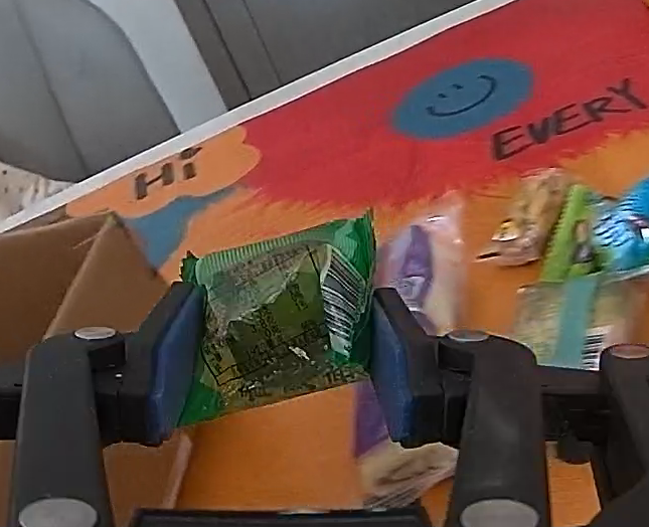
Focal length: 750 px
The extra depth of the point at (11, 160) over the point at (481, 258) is 63 centimetres.
